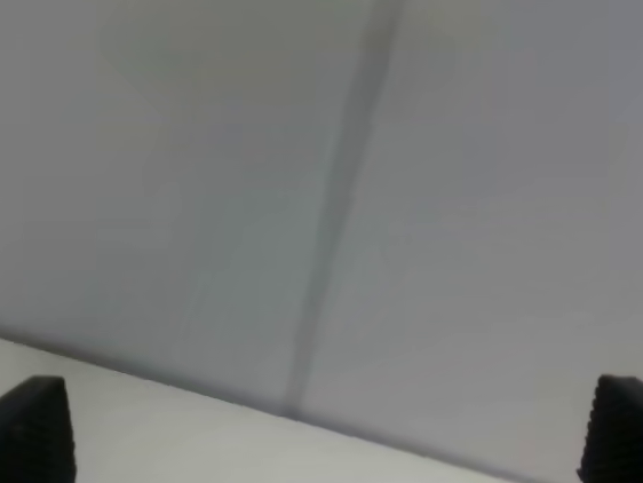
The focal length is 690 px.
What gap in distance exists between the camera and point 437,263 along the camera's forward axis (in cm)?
55.6

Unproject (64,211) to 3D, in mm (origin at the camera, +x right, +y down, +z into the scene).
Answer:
(-208, -24, 559)

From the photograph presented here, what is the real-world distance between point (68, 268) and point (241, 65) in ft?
0.81

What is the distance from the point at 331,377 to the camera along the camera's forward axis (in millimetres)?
641

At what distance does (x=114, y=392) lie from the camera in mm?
610

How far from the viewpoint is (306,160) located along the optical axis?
51.2cm

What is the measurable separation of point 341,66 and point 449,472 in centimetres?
38.6

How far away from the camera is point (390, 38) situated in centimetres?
45.6

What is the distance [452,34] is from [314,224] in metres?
0.18

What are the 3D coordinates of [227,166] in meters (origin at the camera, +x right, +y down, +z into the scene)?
(-0.071, -0.057, 0.520)

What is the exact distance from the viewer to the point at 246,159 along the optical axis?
51.6cm

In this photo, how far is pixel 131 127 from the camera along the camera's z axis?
510 mm

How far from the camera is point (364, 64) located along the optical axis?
46.7 centimetres

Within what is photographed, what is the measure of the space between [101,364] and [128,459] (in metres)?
0.14

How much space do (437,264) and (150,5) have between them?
287 millimetres

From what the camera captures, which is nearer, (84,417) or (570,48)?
(570,48)

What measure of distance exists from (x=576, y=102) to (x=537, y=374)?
258 mm

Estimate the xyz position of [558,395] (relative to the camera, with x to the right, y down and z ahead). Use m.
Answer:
(0.215, 0.139, 0.628)

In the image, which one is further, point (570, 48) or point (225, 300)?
point (225, 300)

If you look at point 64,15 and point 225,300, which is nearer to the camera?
point 64,15

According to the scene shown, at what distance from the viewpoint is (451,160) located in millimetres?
502
